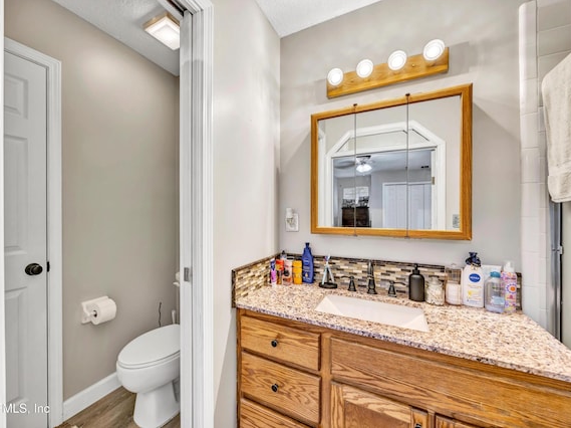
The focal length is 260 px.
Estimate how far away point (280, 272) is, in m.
1.613
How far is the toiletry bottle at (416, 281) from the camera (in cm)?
131.3
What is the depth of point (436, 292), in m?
1.275
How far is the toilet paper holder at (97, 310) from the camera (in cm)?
168.8
